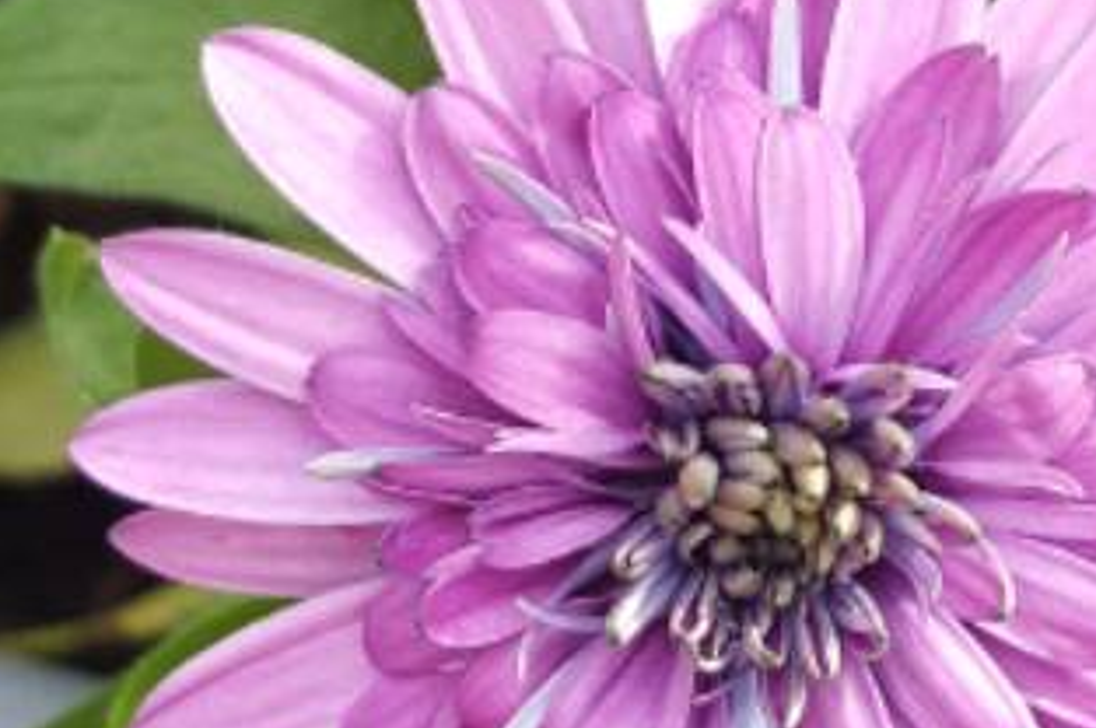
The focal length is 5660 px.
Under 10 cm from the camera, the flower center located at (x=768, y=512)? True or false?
false
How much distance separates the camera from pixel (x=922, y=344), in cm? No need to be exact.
23
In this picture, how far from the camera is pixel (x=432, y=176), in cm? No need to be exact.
23
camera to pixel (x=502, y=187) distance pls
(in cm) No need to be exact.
23
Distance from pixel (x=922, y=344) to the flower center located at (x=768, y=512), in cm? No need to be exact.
1
